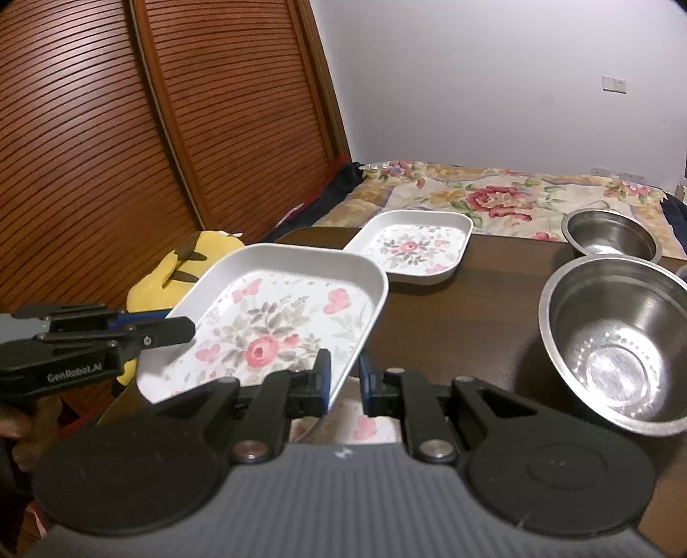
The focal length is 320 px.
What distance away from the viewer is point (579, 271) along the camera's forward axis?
218 millimetres

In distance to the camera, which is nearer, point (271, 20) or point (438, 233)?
point (438, 233)

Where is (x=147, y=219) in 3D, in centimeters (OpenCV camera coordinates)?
(-55.8, -17.6, 76.0)

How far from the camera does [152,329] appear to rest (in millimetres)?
177

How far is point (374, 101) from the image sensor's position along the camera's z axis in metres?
2.069

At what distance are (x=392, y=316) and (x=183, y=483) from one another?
290 mm

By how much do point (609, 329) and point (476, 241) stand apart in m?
0.215

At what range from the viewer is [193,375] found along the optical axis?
17.6 cm

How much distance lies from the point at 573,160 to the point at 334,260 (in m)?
2.180

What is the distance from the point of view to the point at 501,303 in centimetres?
29.6

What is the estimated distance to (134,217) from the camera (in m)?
0.723

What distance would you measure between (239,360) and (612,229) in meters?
0.429

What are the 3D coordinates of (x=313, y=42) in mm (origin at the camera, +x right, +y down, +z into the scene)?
(-139, -1053, 1106)

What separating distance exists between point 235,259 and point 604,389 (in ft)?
1.031

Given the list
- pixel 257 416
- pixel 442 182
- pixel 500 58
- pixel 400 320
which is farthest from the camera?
pixel 500 58

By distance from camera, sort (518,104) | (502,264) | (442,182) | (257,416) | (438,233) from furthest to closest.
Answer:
1. (518,104)
2. (442,182)
3. (438,233)
4. (502,264)
5. (257,416)

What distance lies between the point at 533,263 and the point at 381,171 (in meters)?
1.159

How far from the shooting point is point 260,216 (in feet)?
3.598

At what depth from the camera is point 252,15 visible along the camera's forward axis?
0.837m

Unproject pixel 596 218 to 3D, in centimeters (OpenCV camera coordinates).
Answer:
(31.9, -8.0, 30.4)

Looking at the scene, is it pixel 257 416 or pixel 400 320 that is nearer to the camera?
pixel 257 416

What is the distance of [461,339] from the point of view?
0.898 ft

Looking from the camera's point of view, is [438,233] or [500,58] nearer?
[438,233]
